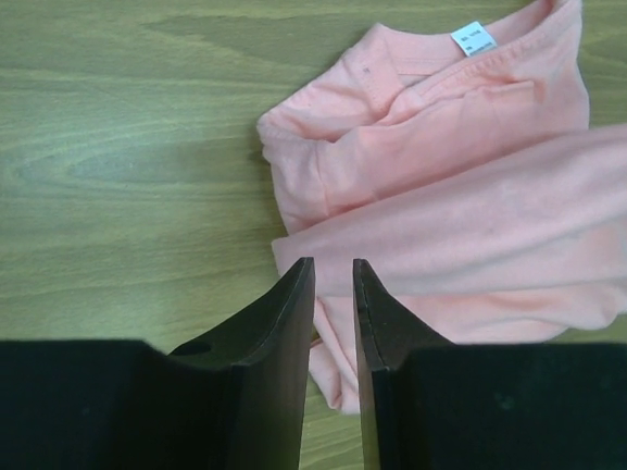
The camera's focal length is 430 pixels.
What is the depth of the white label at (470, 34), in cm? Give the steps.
Actual size ~ 2.0 cm
Edges: (466, 25), (479, 51)
Size in the image = sqrt((479 - 466)**2 + (51 - 25)**2) = 29 px
Depth = focal length * actual size / size in the image = 430 * 2.0 / 29 = 29.7 cm
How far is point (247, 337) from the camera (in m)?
0.080
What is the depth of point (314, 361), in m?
0.268
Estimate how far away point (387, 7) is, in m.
0.266
